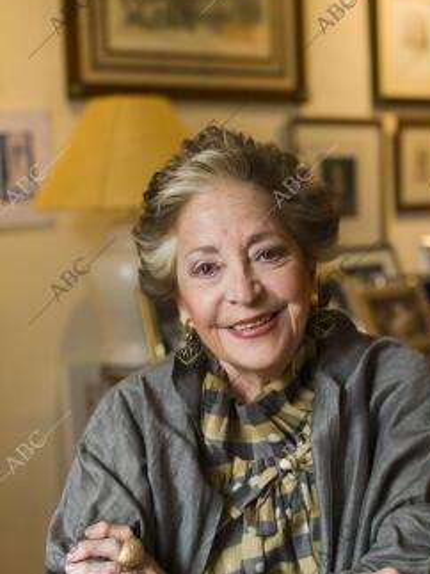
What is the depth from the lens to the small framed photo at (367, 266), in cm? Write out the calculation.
Edge pixels: (335, 269), (398, 261)
Physical size parallel to the image plane ≈ 22.5 cm
Size in pixels = √((398 - 335)² + (269 - 261)²) = 64 px
Focal length ≈ 1180 px
Depth = focal length × physical size / size in pixels = 1180 × 22.5 / 64 = 414.8 cm
